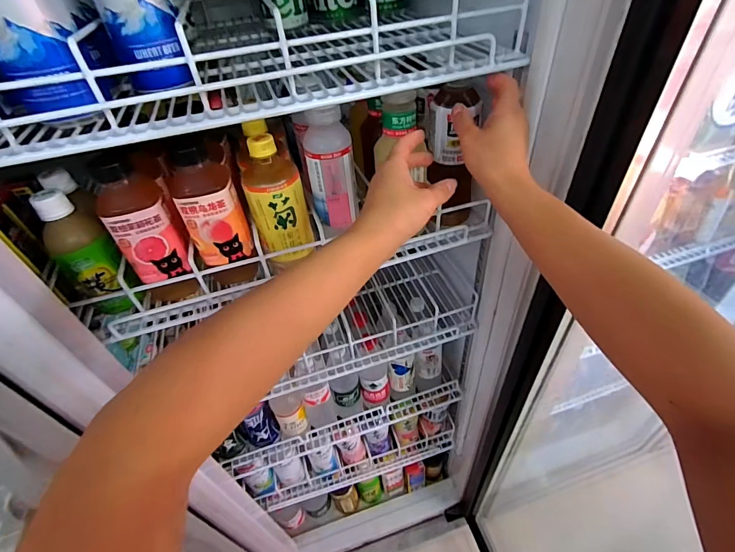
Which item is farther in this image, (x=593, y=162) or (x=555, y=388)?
(x=555, y=388)

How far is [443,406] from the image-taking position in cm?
93.8

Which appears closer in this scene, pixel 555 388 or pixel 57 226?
pixel 57 226

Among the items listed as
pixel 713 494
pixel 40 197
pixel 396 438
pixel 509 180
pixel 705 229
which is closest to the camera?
pixel 713 494

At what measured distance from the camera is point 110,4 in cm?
32.6

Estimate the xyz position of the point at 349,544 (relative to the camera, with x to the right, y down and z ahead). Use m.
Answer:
(-0.059, 0.869, 1.215)

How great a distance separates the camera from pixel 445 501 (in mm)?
1261

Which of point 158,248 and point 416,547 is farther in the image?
point 416,547

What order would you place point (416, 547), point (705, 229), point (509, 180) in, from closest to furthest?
point (509, 180) < point (705, 229) < point (416, 547)

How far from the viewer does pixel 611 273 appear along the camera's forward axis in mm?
273

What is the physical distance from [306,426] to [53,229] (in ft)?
1.966

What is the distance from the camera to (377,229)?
304 millimetres

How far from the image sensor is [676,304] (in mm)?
245

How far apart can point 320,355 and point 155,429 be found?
0.469 m

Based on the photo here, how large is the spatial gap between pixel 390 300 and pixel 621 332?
52.6cm

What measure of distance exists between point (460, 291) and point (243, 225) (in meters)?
0.465

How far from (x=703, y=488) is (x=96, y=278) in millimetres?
578

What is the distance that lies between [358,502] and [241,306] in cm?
123.3

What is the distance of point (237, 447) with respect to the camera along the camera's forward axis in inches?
30.99

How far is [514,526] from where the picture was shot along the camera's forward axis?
1.203 m

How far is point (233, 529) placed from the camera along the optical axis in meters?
0.797

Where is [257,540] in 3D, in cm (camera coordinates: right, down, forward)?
(-26.8, 64.7, 91.5)

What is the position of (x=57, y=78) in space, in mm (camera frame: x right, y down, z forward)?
(-257, -163, 310)
